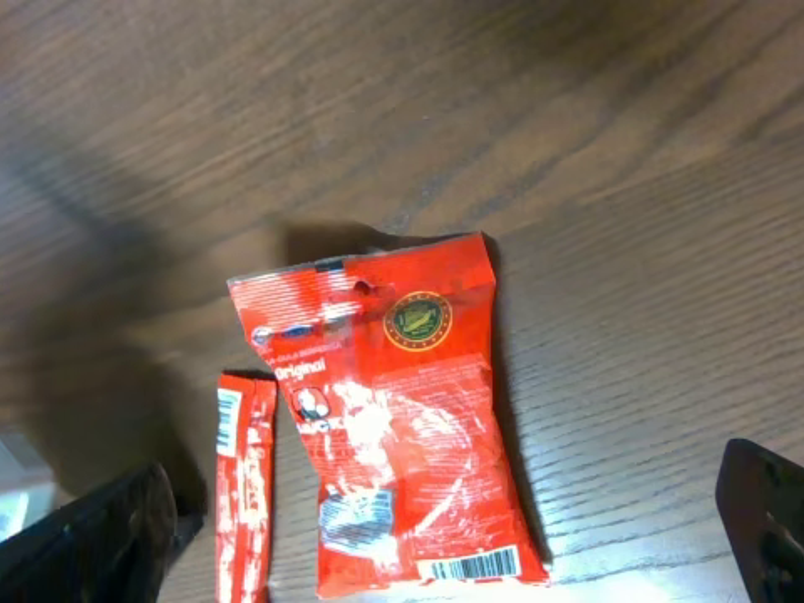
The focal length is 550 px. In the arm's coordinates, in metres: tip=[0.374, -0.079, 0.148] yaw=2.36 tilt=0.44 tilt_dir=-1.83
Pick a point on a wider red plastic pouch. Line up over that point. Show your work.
Wider red plastic pouch: pixel (401, 417)
Where the gripper would land: (511, 359)
Offset right in the image ≈ -0.043 m
Offset up in the image ≈ -0.021 m
Image right, in the arm's axes = (cos(yaw), sin(yaw)) = (cos(2.36), sin(2.36)) = (-0.710, 0.704)
Image up, in the arm's axes = (-sin(yaw), cos(yaw)) = (-0.704, -0.710)
Move = offset right × image right + offset up × image up = -0.043 × (-0.710, 0.704) + (-0.021) × (-0.704, -0.710) = (0.045, -0.015) m
New position = tip + move = (0.374, -0.079) + (0.045, -0.015) = (0.419, -0.094) m
Distance to move = √(0.045² + (-0.015)²) = 0.047 m
Lined up before moving (within 0.02 m)? 0.047 ≥ 0.02, so no
